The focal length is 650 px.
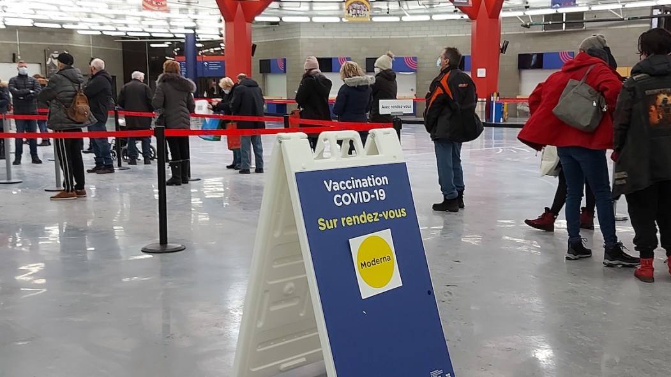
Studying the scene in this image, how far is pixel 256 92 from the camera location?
871 cm

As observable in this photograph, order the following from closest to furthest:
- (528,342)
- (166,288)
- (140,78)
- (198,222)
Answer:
(528,342), (166,288), (198,222), (140,78)

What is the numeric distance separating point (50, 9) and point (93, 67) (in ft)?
49.2

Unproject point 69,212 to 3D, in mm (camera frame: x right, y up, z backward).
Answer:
(-2410, -220, -5902)

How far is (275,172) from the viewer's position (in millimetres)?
2148

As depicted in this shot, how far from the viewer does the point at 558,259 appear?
4.29m

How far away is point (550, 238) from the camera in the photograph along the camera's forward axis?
489 centimetres

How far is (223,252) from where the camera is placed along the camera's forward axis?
14.6ft

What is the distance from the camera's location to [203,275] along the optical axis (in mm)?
3910

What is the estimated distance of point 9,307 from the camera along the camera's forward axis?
3320 mm

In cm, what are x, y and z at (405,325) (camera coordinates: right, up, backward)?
(23, -45, -216)

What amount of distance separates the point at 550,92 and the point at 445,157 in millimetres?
1645

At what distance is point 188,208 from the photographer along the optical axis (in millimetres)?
6141

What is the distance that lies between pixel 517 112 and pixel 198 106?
1387 cm

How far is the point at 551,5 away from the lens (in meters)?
17.7

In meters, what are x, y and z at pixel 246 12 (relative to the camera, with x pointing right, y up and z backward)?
(-2.26, 4.45, -16.45)

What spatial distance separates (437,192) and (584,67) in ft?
9.99

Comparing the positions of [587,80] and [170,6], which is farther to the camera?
[170,6]

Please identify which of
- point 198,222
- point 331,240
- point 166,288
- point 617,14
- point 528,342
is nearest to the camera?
point 331,240

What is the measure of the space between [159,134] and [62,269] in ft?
3.52

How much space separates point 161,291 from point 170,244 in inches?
42.9

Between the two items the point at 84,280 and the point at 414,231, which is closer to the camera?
the point at 414,231
